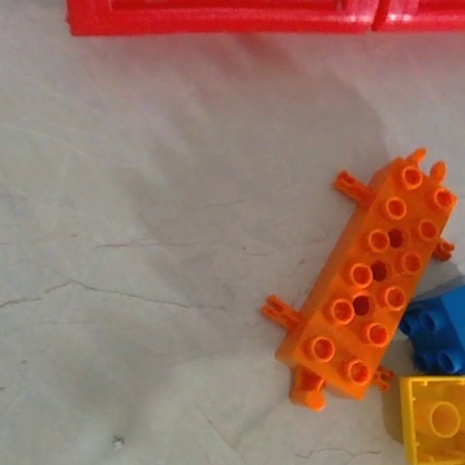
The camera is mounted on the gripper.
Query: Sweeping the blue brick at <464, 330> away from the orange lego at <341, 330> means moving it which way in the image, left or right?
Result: right
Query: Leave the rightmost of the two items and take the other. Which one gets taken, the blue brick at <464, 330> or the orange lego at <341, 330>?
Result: the orange lego
